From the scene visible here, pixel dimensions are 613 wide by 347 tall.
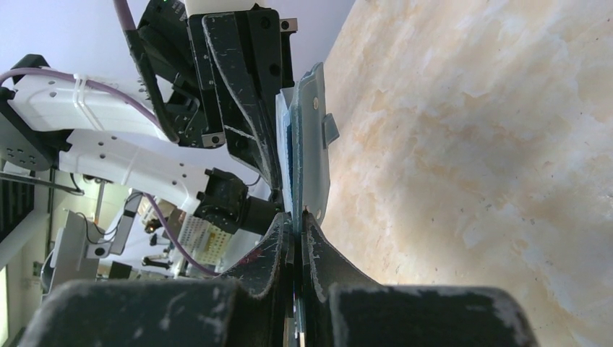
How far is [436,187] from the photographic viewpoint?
0.236 meters

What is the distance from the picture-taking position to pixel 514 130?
18.9 cm

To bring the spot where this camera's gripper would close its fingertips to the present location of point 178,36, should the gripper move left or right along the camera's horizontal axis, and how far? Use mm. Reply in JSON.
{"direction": "left", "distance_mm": 114}

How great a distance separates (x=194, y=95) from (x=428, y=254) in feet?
0.885

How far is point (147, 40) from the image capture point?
275 mm

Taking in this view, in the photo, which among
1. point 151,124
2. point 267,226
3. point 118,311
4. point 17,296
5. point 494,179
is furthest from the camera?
point 17,296

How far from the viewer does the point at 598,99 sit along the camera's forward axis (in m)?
0.151

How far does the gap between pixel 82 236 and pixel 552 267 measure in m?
0.927

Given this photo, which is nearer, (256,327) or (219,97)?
(256,327)

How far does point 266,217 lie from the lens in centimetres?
54.4

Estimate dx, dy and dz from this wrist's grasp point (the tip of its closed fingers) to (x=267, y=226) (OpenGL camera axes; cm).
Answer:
(-6.4, -6.8, -39.6)

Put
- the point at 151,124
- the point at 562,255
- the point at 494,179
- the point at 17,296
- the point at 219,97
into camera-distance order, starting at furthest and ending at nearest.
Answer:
1. the point at 17,296
2. the point at 151,124
3. the point at 219,97
4. the point at 494,179
5. the point at 562,255

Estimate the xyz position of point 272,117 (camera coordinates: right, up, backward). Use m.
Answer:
(-0.022, 0.038, -0.203)

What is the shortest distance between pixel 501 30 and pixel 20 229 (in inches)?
207.13

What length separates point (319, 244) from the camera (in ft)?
0.330

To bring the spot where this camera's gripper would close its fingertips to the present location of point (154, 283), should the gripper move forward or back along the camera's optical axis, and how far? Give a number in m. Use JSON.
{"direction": "back", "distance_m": 0.115}

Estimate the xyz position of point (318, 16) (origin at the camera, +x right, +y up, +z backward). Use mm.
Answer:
(25, 331, -649)

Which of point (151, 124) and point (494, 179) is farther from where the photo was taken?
point (151, 124)

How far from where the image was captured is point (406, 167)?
0.278 m

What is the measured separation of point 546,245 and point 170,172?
1.524ft

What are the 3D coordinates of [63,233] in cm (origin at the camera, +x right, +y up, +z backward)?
(-52.7, -12.5, -67.1)

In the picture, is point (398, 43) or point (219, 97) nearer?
point (219, 97)

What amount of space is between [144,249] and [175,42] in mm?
3442

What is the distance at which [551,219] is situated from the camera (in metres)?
0.153

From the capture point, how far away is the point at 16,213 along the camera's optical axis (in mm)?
3811

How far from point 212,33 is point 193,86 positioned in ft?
0.399

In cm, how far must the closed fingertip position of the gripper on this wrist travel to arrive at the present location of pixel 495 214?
12.0
